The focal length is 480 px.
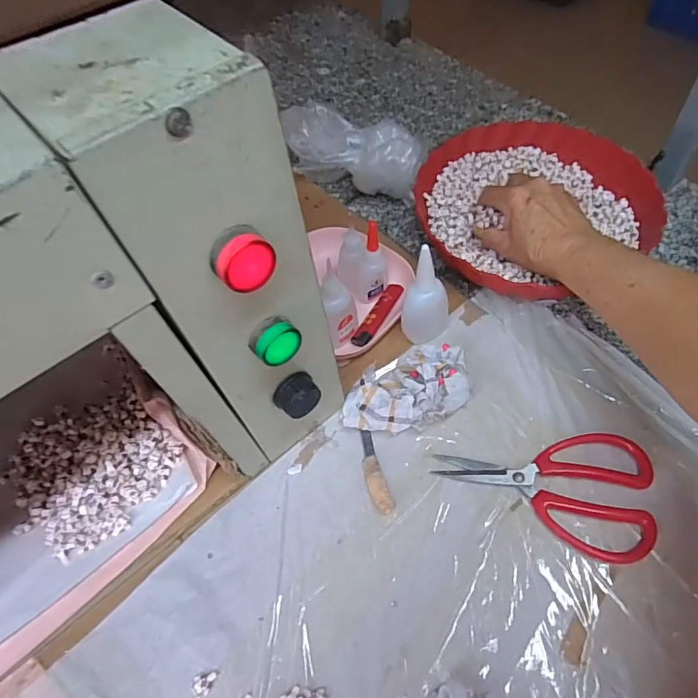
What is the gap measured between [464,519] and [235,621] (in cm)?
18.2

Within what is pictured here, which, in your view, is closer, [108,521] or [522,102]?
[108,521]

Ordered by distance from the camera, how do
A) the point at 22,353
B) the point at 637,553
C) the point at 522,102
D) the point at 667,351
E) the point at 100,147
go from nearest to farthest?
1. the point at 100,147
2. the point at 22,353
3. the point at 667,351
4. the point at 637,553
5. the point at 522,102

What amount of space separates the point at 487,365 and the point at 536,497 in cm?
12.5

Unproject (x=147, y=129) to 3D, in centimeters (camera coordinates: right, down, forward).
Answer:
(-6.9, -7.6, 18.1)

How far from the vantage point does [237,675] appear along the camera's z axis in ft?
1.035

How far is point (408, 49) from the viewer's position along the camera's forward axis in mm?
774

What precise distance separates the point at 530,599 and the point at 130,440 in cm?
32.2

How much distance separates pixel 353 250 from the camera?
0.454 meters

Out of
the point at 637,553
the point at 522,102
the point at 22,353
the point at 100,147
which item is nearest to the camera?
the point at 100,147

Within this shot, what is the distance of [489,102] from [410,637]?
2.205 ft

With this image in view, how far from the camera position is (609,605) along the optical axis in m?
0.309

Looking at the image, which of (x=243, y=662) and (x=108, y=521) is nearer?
(x=243, y=662)

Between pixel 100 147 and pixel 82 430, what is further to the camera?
pixel 82 430

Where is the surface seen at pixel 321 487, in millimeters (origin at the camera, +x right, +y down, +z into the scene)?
(-21, 113, 384)

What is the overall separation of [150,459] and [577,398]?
1.168 ft

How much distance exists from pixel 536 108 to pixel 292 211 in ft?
1.834

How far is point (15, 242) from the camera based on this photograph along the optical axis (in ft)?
0.576

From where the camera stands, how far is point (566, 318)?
461 millimetres

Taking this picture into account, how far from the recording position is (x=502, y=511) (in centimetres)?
35.4

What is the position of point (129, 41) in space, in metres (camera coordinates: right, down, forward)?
(-0.086, -0.121, 0.210)

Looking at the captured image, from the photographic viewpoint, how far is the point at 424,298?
41.5 centimetres

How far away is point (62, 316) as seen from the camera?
20.4 cm
